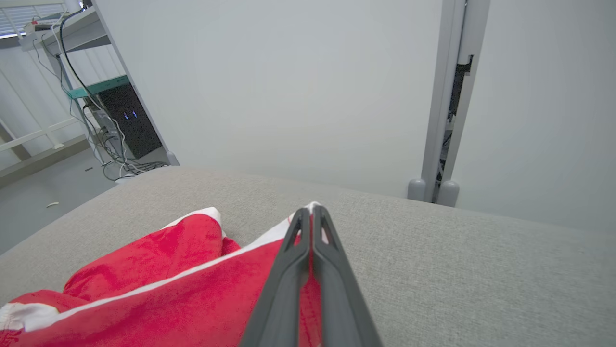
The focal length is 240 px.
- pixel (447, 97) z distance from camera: 44.7cm
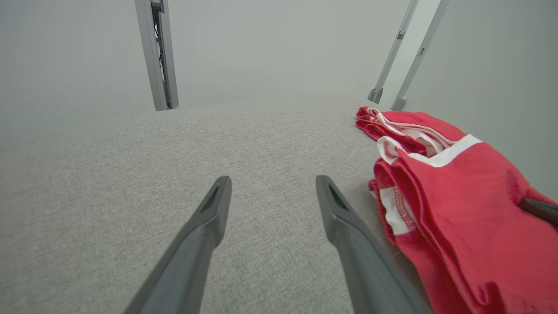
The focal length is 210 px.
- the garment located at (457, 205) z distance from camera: 16.8cm
